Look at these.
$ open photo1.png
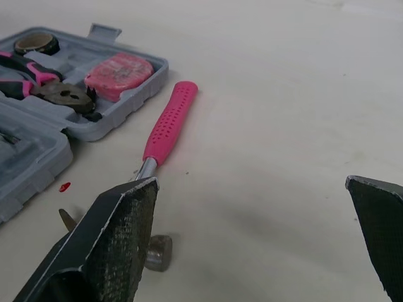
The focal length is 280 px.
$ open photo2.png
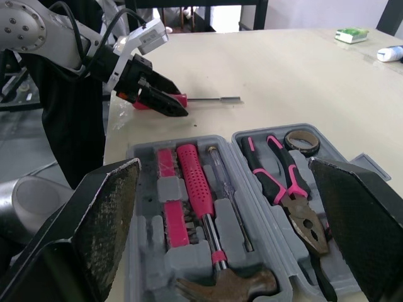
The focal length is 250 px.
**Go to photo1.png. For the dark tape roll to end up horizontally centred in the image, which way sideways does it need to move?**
right

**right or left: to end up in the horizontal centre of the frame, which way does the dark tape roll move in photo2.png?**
left

